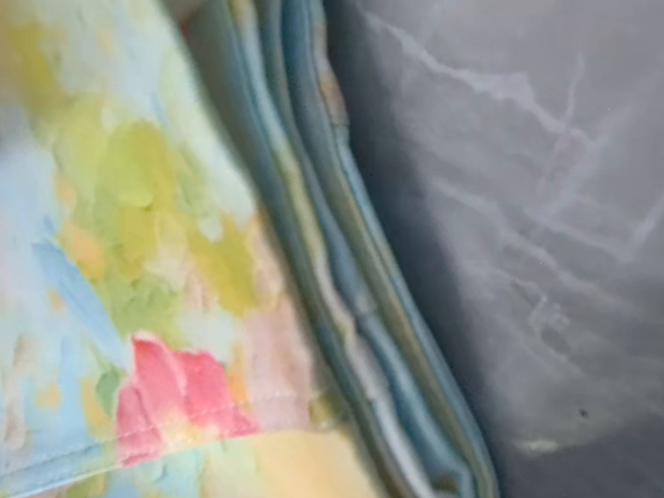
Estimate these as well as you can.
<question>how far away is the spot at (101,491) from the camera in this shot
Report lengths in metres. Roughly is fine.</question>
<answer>0.15 metres</answer>
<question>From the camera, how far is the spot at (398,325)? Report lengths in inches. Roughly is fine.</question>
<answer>4 inches</answer>
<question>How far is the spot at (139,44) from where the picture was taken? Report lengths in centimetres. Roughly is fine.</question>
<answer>10 centimetres</answer>
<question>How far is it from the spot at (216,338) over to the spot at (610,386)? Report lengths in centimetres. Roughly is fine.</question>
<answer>6 centimetres</answer>
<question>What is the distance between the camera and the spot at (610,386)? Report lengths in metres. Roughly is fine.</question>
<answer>0.08 metres</answer>
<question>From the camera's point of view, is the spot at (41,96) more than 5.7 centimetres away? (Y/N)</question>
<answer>Y</answer>
